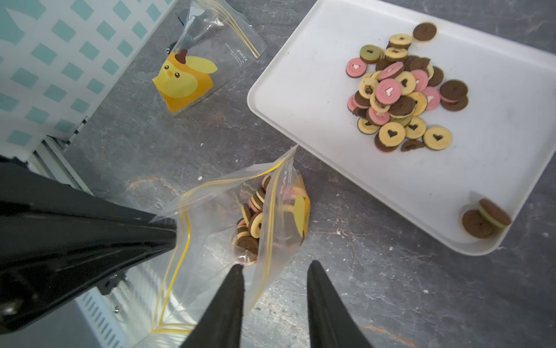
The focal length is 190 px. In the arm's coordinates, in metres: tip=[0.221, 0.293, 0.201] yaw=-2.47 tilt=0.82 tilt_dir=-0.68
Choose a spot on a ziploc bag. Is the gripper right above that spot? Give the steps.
Ziploc bag: pixel (230, 46)
Where the gripper would land: (304, 254)
Error right in the image ≈ -0.129 m
Error up in the image ≈ 0.358 m
Image right, in the arm's axes = (cos(yaw), sin(yaw)) = (cos(-2.47), sin(-2.47)) = (-0.783, -0.622)
Image up, in the arm's axes = (-sin(yaw), cos(yaw)) = (0.622, -0.783)
Move = error right × image right + error up × image up = -0.129 × (-0.783, -0.622) + 0.358 × (0.622, -0.783) = (0.324, -0.200) m
Target = tip + move = (0.221, 0.293) + (0.324, -0.200) = (0.545, 0.093) m
Distance to move = √(0.324² + (-0.200)²) = 0.381 m
Lined up (within 0.02 m)? 0.381 ≥ 0.02, so no
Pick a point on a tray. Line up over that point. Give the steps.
Tray: pixel (427, 183)
Where the gripper would land: (304, 254)
Error right in the image ≈ 0.165 m
Error up in the image ≈ 0.085 m
Image right, in the arm's axes = (cos(yaw), sin(yaw)) = (cos(-2.47), sin(-2.47)) = (-0.783, -0.622)
Image up, in the arm's axes = (-sin(yaw), cos(yaw)) = (0.622, -0.783)
Move = error right × image right + error up × image up = 0.165 × (-0.783, -0.622) + 0.085 × (0.622, -0.783) = (-0.076, -0.169) m
Target = tip + move = (0.221, 0.293) + (-0.076, -0.169) = (0.145, 0.124) m
Distance to move = √((-0.076)² + (-0.169)²) = 0.185 m
Lined up before moving (within 0.02 m)? 0.185 ≥ 0.02, so no
